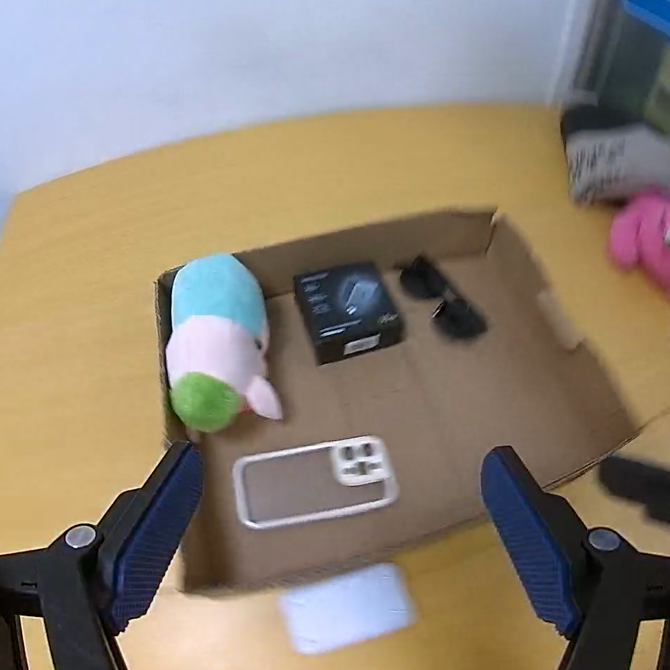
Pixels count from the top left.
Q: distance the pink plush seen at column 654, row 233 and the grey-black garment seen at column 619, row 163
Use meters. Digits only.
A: 0.161
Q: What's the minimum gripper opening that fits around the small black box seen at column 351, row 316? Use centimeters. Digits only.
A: 10.1
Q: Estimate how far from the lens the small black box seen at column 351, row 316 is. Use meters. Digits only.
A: 0.470
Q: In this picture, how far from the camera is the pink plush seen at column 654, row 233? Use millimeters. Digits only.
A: 534
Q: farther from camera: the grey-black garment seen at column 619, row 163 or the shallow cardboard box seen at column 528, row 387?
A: grey-black garment
